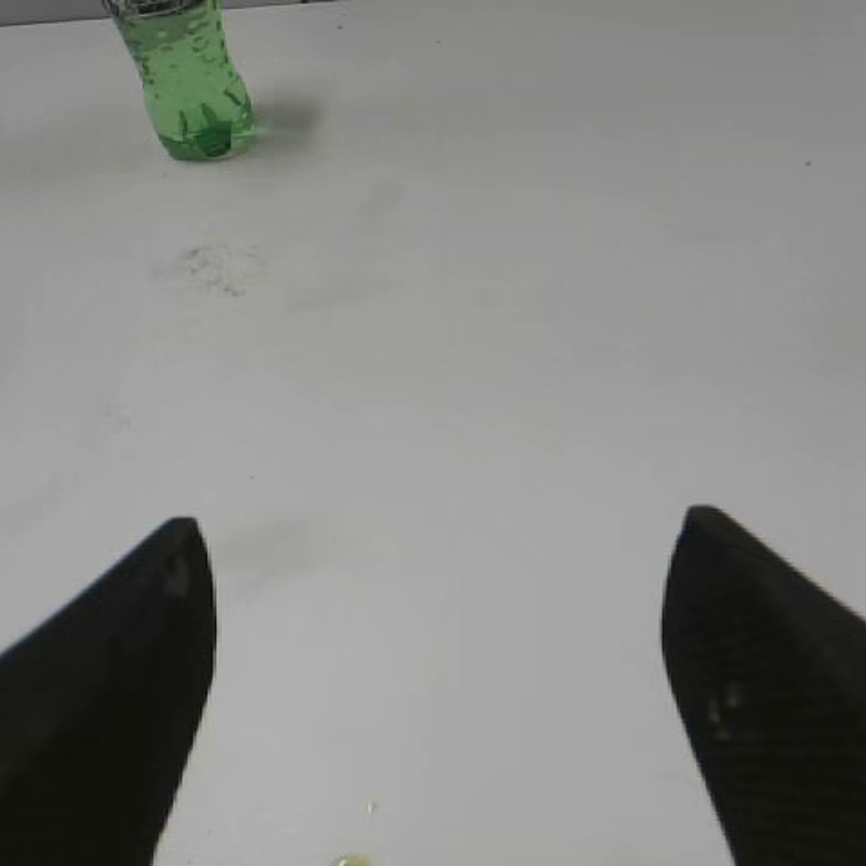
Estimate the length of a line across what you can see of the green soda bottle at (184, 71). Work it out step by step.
True size: about 4.9 cm
Edges: (144, 85), (227, 57)
Size in the image = sqrt((227 - 144)^2 + (85 - 57)^2) = 88 px
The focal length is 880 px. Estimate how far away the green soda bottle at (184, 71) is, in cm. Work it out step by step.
Depth = focal length * true size / size in the image = 880 * 4.9 / 88 = 49.0 cm
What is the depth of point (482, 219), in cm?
49.4
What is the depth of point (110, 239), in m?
0.501
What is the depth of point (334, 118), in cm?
55.3
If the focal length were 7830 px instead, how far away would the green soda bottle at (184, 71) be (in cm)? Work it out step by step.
Depth = focal length * true size / size in the image = 7830 * 4.9 / 88 = 436.0 cm
